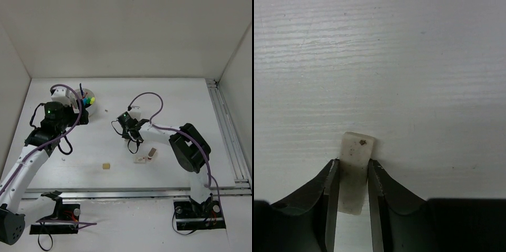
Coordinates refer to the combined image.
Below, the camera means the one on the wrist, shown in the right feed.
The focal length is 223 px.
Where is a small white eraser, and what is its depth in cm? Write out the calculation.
Location: (358, 147)
Edges: (345, 213), (359, 133)
Size in the image = sqrt((359 - 345)^2 + (213 - 133)^2) = 81 px
Physical size ≈ 5.6 cm
Distance from the camera = focal length * physical size / size in the image = 223 * 5.6 / 81 = 15.4 cm
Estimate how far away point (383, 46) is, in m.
0.136
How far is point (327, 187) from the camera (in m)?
0.096
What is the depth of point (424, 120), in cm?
14.1
